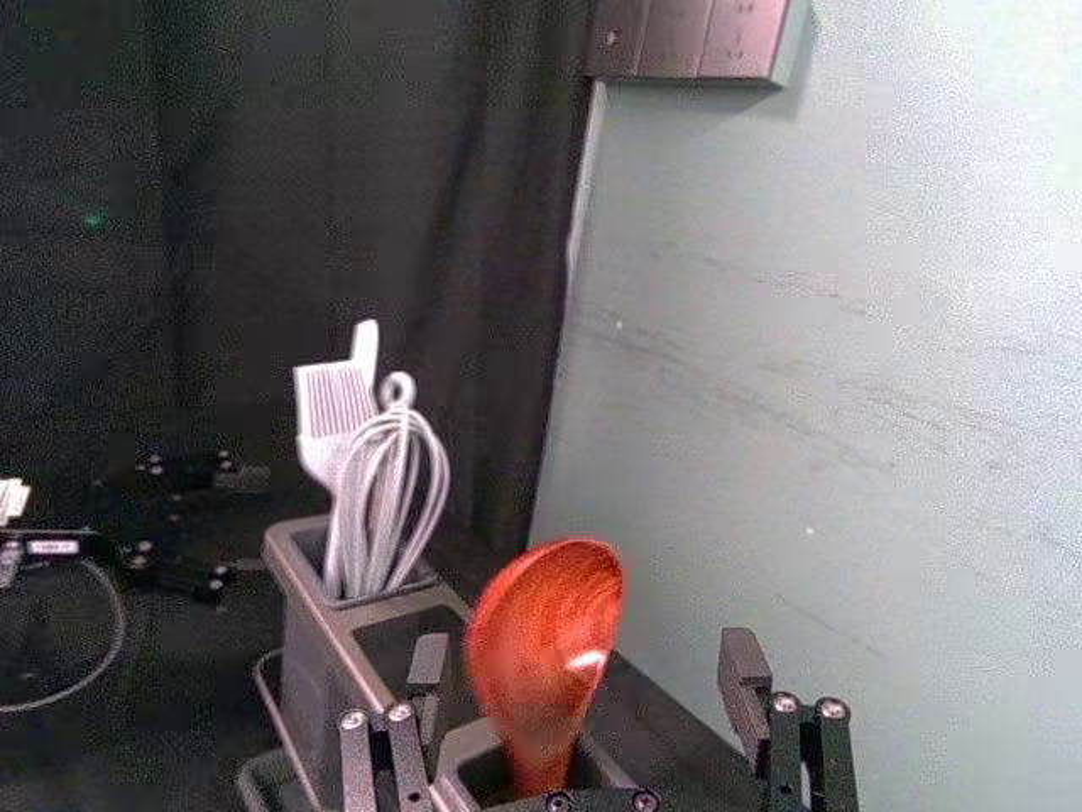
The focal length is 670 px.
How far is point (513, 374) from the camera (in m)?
0.93
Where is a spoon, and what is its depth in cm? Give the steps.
Location: (543, 630)
Edges: (503, 742), (575, 538)
Apparent span = √((575 - 503)² + (742 - 538)²) = 216 px
Real span ≈ 6.7 cm
Distance = focal length · real span / apparent span = 670 · 6.7 / 216 = 20.8 cm
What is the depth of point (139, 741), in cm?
37.7
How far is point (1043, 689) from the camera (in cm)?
56.9
